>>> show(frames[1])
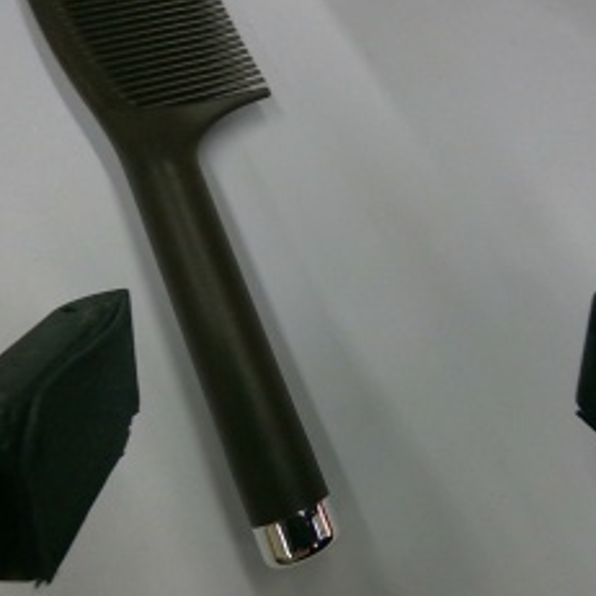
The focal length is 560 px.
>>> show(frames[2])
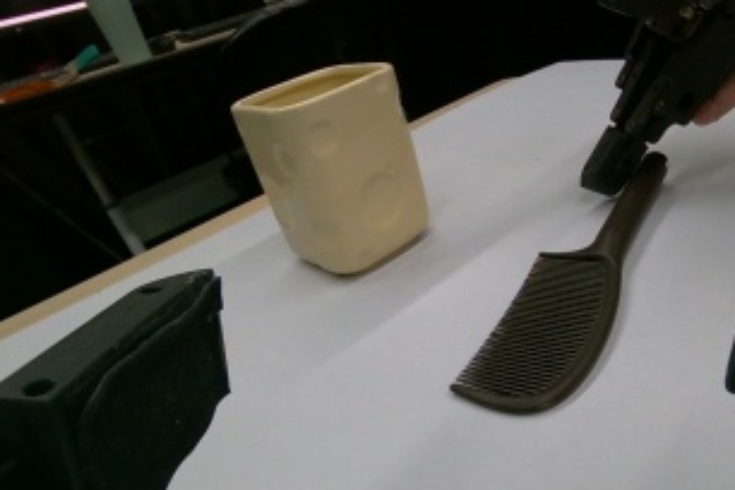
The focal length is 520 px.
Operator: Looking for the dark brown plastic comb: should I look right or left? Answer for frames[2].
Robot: right
